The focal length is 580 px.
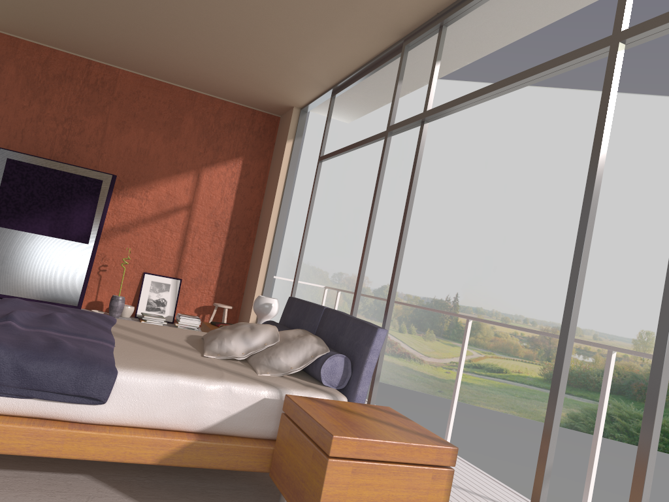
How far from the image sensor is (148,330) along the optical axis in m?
3.93

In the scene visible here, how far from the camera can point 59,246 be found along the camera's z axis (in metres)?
6.29

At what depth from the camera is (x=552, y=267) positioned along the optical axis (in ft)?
71.9

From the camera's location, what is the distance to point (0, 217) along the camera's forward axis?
6087 millimetres

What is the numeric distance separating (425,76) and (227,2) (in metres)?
1.87

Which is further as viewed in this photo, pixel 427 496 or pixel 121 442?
pixel 121 442

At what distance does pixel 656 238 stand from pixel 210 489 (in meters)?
21.9

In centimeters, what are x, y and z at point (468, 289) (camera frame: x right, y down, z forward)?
(525, 150, 2275)

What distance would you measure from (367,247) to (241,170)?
344cm

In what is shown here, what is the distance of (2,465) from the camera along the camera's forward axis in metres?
2.68

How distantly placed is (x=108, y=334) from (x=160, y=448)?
3.44 feet

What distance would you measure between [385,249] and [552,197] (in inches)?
267

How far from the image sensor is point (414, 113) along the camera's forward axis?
24.2m

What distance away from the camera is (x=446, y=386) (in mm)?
22561

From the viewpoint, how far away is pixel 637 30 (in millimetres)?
2403

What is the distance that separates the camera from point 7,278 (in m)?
6.09

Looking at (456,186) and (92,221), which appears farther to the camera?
(456,186)

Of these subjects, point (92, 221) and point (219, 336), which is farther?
point (92, 221)

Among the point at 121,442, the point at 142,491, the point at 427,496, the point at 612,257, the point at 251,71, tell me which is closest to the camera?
the point at 427,496

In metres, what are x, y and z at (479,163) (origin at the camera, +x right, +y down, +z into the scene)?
(5.82, -3.49, 23.18)

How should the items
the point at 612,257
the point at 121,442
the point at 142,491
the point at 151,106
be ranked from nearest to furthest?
the point at 121,442 → the point at 142,491 → the point at 151,106 → the point at 612,257

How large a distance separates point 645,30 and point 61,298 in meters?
5.92

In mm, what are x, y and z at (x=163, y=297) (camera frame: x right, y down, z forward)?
(-2083, 570, 7064)
